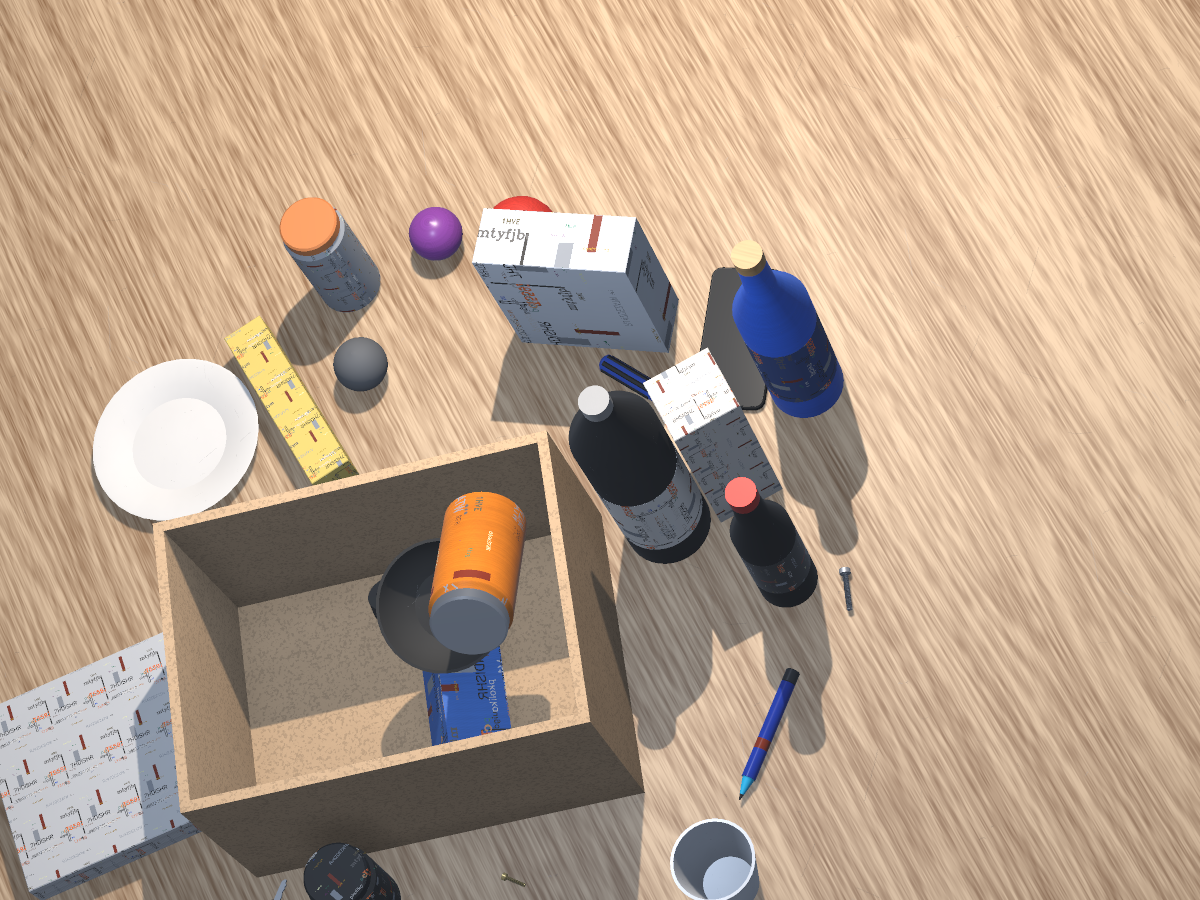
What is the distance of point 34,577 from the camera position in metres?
3.667

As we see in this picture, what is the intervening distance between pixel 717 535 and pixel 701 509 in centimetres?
4.5

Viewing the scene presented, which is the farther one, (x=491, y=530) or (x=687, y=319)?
(x=687, y=319)

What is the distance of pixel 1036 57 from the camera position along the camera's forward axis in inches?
142.48

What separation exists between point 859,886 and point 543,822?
0.322 m

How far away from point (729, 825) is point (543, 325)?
1.929ft

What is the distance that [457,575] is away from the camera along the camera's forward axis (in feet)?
10.637

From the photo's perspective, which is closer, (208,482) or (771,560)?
(771,560)

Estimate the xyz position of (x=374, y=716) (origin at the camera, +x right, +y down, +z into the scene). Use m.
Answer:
(-0.226, 0.267, 3.508)

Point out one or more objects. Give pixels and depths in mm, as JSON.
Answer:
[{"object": "ball", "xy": [360, 364], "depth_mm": 3610}, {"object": "jar", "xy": [329, 254], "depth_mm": 3579}]

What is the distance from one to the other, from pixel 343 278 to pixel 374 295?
0.070m

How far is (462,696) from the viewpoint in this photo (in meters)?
3.404

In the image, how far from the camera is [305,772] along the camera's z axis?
11.491 ft

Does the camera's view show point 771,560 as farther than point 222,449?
No

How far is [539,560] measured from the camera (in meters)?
3.531

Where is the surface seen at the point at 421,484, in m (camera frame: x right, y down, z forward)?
(-0.173, 0.033, 3.386)

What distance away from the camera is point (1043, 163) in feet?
11.712

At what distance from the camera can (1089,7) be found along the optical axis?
3.627 m
